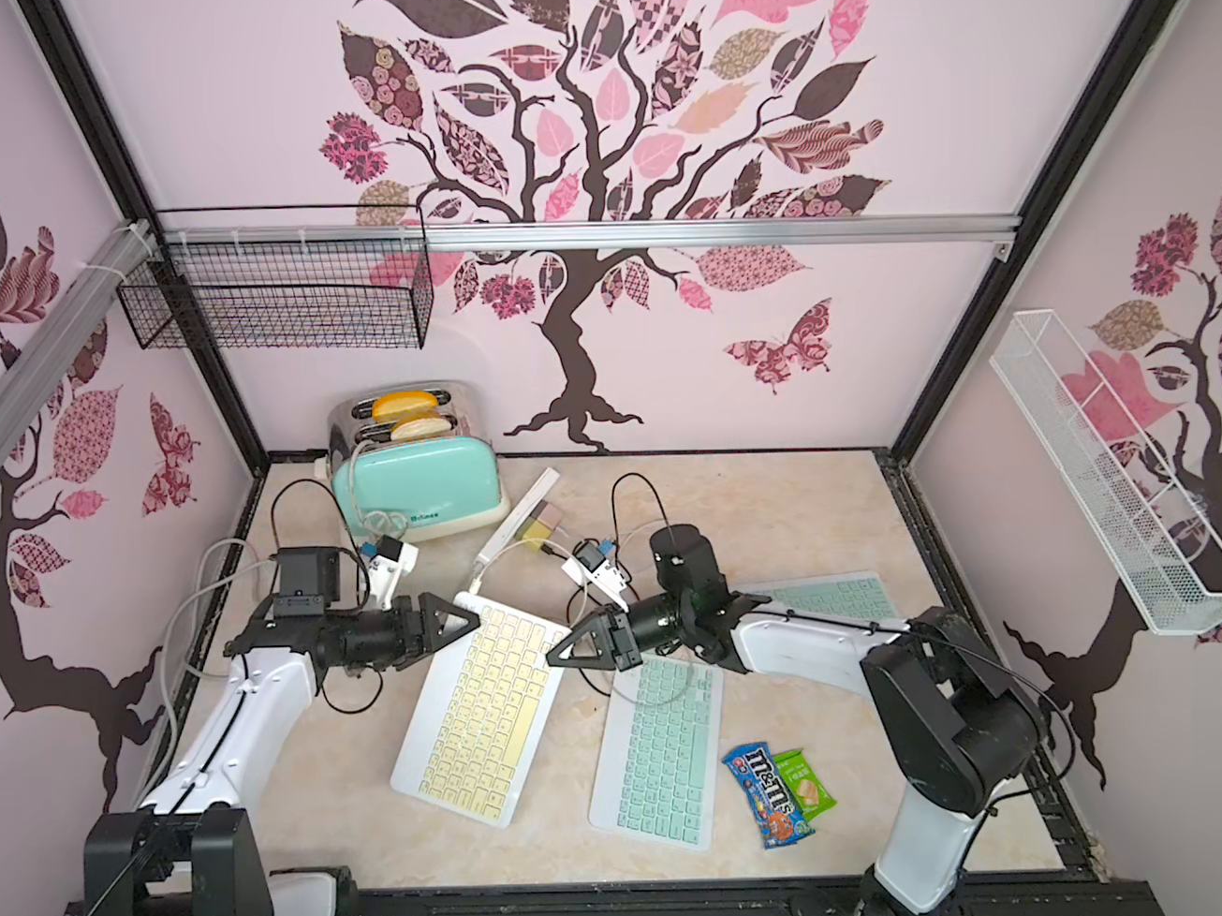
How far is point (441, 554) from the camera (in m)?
1.099
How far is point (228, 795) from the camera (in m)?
0.445
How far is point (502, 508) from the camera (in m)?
1.114
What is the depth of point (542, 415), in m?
1.215
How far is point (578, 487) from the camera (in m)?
1.189
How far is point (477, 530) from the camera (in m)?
1.111
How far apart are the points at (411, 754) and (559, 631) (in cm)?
22.5
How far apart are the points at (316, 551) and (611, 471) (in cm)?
65.6
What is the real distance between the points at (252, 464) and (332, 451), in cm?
29.7
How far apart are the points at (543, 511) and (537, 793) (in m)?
0.442
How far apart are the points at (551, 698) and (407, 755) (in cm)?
18.1
